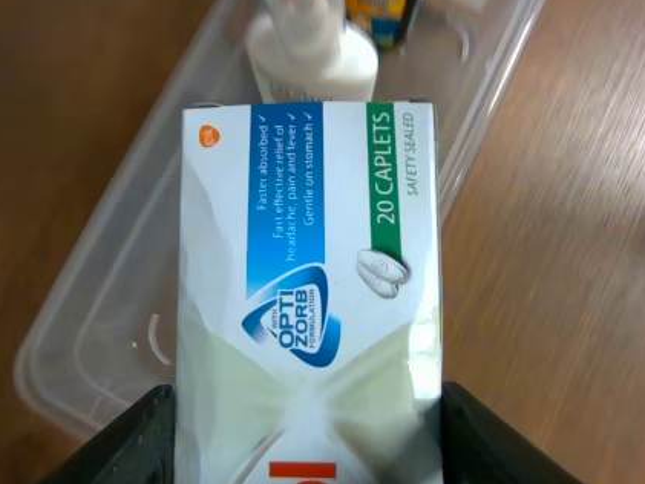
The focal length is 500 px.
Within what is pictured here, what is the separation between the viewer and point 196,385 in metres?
0.090

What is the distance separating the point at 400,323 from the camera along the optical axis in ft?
0.297

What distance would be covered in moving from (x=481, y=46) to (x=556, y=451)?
0.257m

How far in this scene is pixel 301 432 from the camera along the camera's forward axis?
86mm

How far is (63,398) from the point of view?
0.663 ft

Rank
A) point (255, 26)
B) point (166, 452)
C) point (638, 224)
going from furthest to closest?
point (638, 224)
point (255, 26)
point (166, 452)

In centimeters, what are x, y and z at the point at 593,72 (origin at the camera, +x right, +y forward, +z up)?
(17.8, 32.8, 11.1)

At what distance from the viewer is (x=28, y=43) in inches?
12.92

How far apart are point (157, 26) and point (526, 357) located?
31.9cm

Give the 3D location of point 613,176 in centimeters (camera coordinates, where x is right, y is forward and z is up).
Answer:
(18.5, 31.8, 4.1)

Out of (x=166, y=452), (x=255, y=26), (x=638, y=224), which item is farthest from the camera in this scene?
(x=638, y=224)

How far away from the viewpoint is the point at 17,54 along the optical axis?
327 millimetres

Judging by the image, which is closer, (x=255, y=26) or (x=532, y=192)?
(x=255, y=26)

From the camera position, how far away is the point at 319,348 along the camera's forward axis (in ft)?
0.293

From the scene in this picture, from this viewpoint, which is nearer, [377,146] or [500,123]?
[377,146]

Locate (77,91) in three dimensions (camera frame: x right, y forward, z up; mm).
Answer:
(-163, 324, 100)

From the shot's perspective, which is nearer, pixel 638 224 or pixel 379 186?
pixel 379 186

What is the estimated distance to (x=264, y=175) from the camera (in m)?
0.096

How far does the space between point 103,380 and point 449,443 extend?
198mm

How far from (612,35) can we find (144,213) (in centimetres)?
31.9

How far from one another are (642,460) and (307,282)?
0.303 m

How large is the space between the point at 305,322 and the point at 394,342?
0.054ft

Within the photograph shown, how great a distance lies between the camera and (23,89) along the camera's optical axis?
32.4 cm
